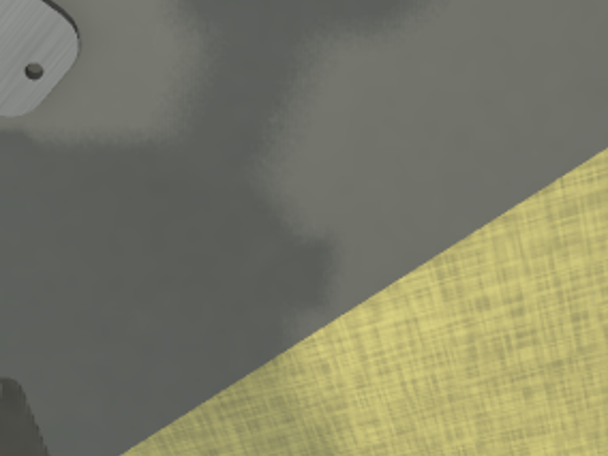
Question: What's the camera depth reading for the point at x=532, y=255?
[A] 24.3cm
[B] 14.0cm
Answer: [A] 24.3cm

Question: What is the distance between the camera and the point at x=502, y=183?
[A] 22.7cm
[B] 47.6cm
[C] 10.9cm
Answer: [A] 22.7cm

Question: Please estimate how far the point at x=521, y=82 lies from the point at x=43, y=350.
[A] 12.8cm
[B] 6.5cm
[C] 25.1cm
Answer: [A] 12.8cm

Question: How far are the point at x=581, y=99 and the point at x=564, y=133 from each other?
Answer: 0.8cm

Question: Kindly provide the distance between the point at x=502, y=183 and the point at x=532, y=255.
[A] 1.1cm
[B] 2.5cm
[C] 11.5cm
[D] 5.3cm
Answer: [B] 2.5cm

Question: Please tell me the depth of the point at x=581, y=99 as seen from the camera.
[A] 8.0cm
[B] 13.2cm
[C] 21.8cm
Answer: [C] 21.8cm

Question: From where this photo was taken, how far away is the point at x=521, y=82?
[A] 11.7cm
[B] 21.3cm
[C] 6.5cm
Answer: [B] 21.3cm

